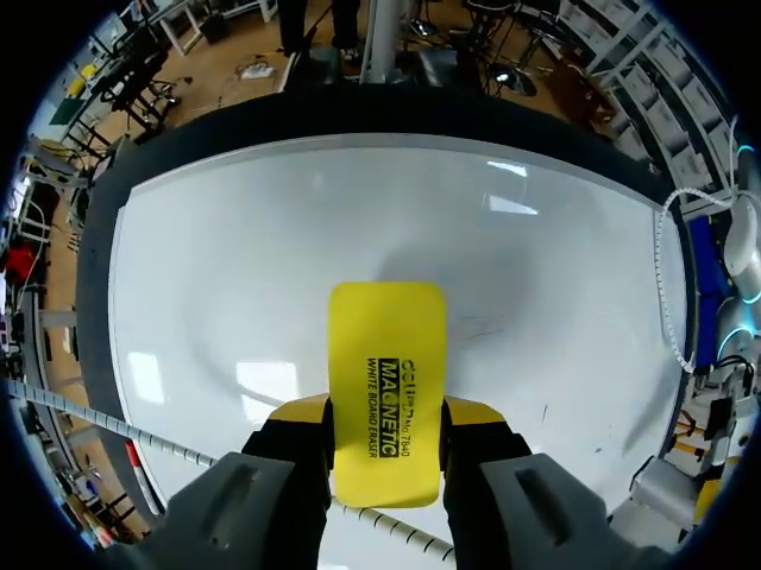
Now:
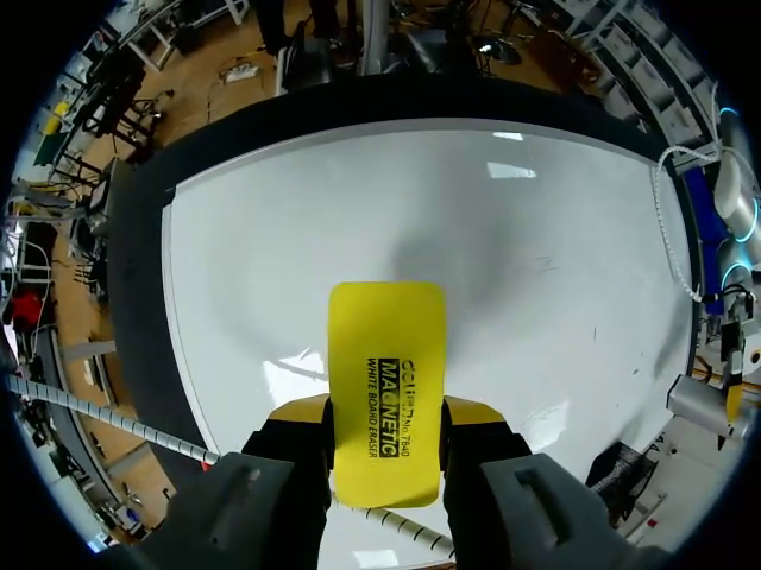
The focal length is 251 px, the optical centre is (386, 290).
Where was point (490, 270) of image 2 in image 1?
hidden
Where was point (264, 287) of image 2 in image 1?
[172, 306]
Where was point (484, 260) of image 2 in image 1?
hidden
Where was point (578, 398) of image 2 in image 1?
hidden
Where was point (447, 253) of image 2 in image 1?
hidden
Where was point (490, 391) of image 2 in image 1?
hidden
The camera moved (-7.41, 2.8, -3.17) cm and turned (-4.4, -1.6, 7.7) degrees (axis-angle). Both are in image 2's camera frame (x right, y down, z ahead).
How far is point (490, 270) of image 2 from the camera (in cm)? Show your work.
Match in image 1: hidden, so can't triangulate
Depth by eye ~ 20.1 cm
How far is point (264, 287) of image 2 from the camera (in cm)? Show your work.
Match in image 1: (172, 306)
Lens distortion: too large to triangulate
Depth by eye ~ 19.6 cm
